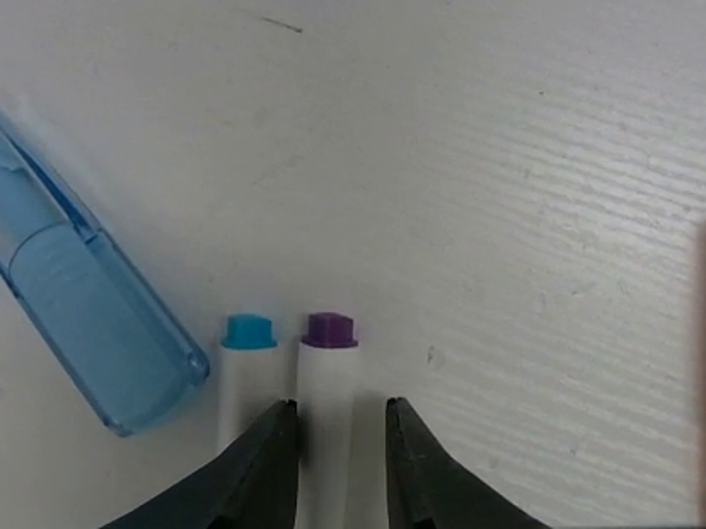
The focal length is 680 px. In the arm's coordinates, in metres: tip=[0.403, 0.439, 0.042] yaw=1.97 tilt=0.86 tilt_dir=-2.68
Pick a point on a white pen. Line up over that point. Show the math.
White pen: pixel (329, 359)
Spot straight below the gripper: (342, 411)
Offset right in the picture ≈ -0.003 m
Offset up in the picture ≈ 0.012 m
Picture right, in the arm's axes = (cos(yaw), sin(yaw)) = (cos(1.97), sin(1.97)) = (-0.389, 0.921)
Picture up, in the arm's axes = (-sin(yaw), cos(yaw)) = (-0.921, -0.389)
Move = offset right * picture right + offset up * picture up = -0.003 * (-0.389, 0.921) + 0.012 * (-0.921, -0.389) = (-0.010, -0.007) m
Target = tip + move = (0.403, 0.439) + (-0.010, -0.007) = (0.393, 0.432) m
Distance to move = sqrt((-0.010)^2 + (-0.007)^2) = 0.012 m
Lined up before the move (within 0.02 m)? 0.012 < 0.02, so yes
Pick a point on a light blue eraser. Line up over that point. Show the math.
Light blue eraser: pixel (135, 364)
Spot straight below the gripper: (342, 411)
Offset right in the picture ≈ -0.045 m
Offset up in the picture ≈ 0.011 m
Picture right, in the arm's axes = (cos(yaw), sin(yaw)) = (cos(1.97), sin(1.97)) = (-0.389, 0.921)
Picture up, in the arm's axes = (-sin(yaw), cos(yaw)) = (-0.921, -0.389)
Move = offset right * picture right + offset up * picture up = -0.045 * (-0.389, 0.921) + 0.011 * (-0.921, -0.389) = (0.007, -0.046) m
Target = tip + move = (0.403, 0.439) + (0.007, -0.046) = (0.410, 0.393) m
Distance to move = sqrt(0.007^2 + (-0.046)^2) = 0.047 m
Lined up before the move (within 0.02 m)? 0.047 >= 0.02, so no
